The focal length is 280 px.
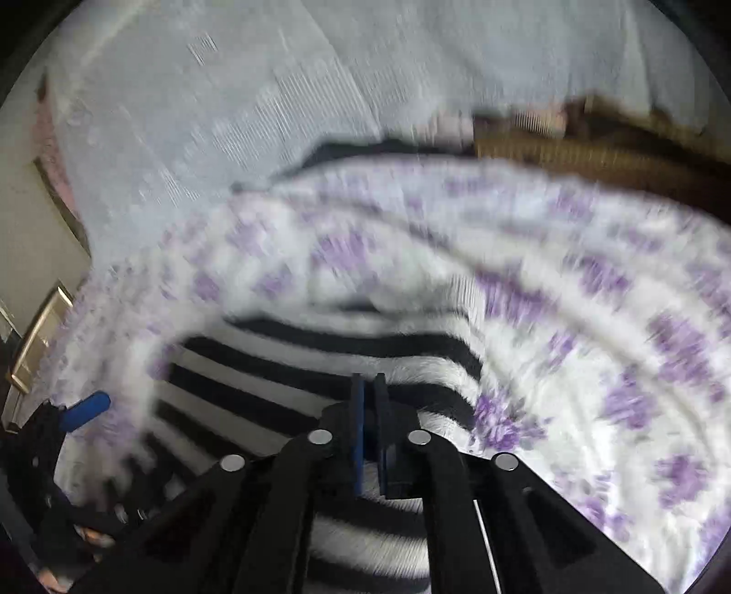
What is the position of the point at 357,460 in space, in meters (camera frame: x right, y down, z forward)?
(-0.003, 0.044, 0.074)

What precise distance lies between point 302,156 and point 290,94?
0.125 m

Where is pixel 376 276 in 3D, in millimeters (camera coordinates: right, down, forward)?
(7, -29, 235)

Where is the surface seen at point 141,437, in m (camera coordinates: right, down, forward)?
(-0.201, 0.113, 0.170)

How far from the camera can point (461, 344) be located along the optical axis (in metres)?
0.151

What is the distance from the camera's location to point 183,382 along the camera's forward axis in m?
0.202

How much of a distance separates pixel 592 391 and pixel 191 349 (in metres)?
0.316

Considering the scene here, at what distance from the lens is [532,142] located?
1.021 ft

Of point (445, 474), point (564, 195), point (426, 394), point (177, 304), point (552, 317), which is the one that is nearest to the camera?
point (445, 474)

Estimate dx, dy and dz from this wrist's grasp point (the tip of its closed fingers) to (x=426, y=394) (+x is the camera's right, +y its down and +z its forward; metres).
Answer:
(0.027, 0.003, 0.001)

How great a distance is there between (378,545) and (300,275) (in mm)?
234

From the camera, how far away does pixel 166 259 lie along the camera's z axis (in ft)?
1.273

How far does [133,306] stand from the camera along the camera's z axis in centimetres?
35.3

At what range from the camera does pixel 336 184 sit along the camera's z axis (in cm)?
35.1

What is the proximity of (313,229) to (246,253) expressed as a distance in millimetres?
87

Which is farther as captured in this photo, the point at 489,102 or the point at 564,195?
the point at 489,102

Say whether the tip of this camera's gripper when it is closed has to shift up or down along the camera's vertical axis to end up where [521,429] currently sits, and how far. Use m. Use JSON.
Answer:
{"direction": "down", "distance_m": 0.026}

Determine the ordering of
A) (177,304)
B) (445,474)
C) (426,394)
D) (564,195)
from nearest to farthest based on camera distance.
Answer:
(445,474) → (426,394) → (564,195) → (177,304)

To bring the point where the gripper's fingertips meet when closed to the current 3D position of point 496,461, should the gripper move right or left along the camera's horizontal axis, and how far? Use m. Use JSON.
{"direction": "right", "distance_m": 0.036}

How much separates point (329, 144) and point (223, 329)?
364 millimetres

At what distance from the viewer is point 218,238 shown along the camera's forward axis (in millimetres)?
346

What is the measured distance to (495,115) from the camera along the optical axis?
305 millimetres

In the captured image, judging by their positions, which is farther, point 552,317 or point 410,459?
point 552,317

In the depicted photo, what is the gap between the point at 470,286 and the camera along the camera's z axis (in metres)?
0.192

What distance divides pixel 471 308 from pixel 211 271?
290 millimetres

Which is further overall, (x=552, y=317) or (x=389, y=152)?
(x=389, y=152)

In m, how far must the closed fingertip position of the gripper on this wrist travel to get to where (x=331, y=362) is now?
0.057
